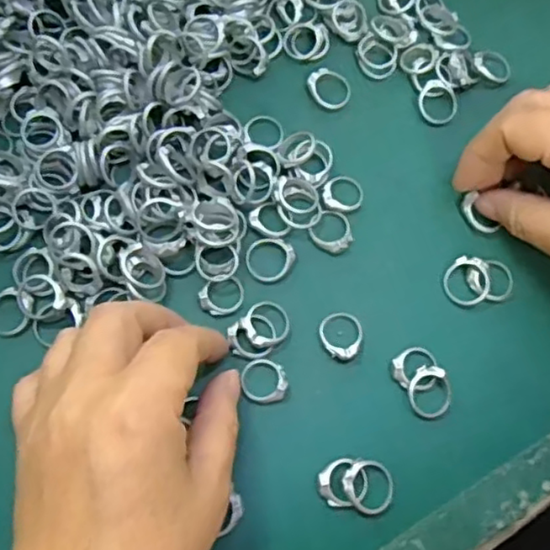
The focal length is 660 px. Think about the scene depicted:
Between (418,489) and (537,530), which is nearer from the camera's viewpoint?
(418,489)

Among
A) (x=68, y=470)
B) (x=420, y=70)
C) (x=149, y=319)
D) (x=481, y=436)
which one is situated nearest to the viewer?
(x=68, y=470)

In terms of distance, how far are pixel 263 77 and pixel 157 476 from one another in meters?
0.211

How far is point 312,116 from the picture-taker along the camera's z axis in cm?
33.3

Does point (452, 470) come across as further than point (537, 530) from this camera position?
No

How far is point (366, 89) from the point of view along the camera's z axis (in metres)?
0.339

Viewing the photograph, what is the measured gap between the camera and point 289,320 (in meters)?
0.299

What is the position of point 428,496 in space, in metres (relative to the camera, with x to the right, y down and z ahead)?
(0.064, 0.093, 0.279)

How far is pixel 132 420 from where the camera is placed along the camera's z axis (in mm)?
212

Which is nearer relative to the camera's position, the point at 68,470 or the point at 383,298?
the point at 68,470

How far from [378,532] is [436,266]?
12.0cm

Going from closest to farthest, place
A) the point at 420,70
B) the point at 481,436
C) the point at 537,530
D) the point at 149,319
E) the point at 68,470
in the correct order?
the point at 68,470, the point at 149,319, the point at 481,436, the point at 420,70, the point at 537,530

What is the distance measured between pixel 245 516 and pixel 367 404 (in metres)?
0.070

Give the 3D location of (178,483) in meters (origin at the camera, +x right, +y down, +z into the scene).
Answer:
(-0.032, 0.069, 0.220)

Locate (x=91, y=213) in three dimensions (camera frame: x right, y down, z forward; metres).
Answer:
(-0.085, -0.029, 0.305)

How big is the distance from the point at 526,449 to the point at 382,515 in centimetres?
7.0

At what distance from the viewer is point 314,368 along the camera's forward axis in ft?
0.958

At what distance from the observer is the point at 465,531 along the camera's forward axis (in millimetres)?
276

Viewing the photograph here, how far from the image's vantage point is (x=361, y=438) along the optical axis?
285 millimetres

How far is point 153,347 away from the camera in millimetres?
236

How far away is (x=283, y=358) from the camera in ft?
0.959

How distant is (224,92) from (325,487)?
0.197 m

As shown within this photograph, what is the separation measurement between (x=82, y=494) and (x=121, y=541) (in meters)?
0.018
